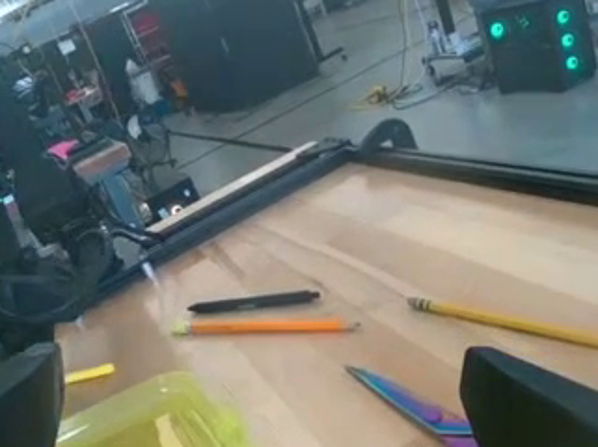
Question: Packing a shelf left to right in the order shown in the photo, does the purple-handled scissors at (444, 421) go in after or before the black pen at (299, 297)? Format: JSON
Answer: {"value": "after"}

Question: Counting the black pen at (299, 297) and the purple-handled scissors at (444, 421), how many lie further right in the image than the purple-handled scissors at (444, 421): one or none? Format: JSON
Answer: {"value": "none"}

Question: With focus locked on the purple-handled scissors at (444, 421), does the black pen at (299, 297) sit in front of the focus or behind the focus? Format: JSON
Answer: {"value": "behind the focus"}

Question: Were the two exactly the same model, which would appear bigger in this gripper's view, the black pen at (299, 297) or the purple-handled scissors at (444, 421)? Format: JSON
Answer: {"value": "the purple-handled scissors"}

